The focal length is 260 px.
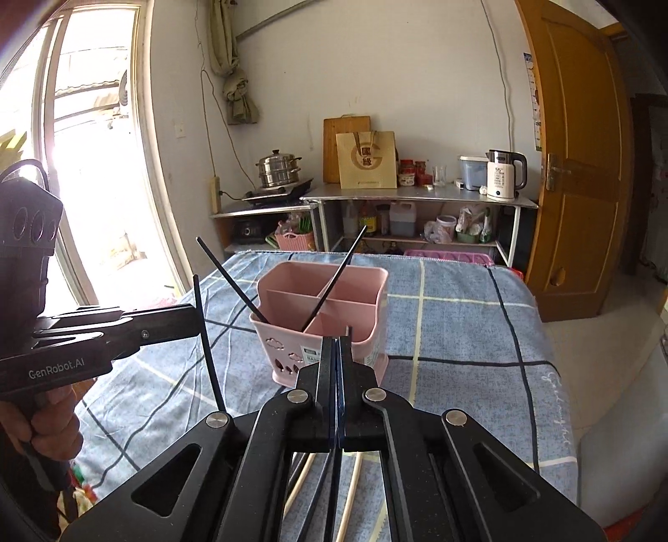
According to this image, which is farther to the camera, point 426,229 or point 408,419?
point 426,229

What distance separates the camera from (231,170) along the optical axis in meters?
1.551

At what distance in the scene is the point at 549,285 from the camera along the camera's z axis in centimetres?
105.7

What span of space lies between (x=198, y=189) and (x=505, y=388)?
1.645 m

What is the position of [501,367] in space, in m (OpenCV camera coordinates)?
(0.235, 0.121, 0.285)

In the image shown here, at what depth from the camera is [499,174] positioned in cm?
89.3

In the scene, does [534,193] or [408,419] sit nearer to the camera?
[408,419]

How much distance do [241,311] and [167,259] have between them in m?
1.220

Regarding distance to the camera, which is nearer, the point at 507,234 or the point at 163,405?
the point at 163,405

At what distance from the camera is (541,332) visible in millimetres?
319

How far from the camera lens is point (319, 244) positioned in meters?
1.384

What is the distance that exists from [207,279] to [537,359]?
2.410 ft

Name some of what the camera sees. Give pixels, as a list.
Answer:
- thin black chopstick (348, 331)

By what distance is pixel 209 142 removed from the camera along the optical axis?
1.320m

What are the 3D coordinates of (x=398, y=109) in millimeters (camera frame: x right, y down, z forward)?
(400, -1020, 1257)

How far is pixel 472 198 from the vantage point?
1032mm

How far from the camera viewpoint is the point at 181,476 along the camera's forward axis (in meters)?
0.046

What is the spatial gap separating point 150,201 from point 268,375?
1.385 m
